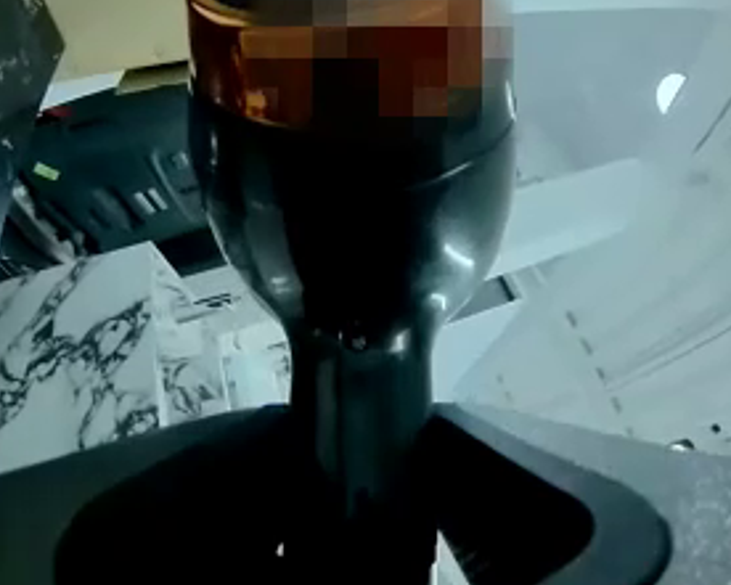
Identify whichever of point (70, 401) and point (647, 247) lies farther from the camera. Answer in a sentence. Of point (70, 401) and point (647, 247), the one farther from the camera is point (647, 247).
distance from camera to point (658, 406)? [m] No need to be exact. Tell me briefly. The photo places point (658, 406) at a depth of 2.2 metres.
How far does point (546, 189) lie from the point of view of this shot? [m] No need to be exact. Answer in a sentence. The distance from the camera to point (546, 189) comes out to 1.5 metres.
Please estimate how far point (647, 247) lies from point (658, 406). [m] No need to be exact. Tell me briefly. The distance from point (647, 247) to point (658, 406) is 1.1 metres.
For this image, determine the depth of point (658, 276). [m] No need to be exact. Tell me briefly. Point (658, 276) has a depth from the camera of 2.0 metres.
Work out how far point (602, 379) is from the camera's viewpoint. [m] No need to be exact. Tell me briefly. The camera is separated from point (602, 379) by 2.7 metres.
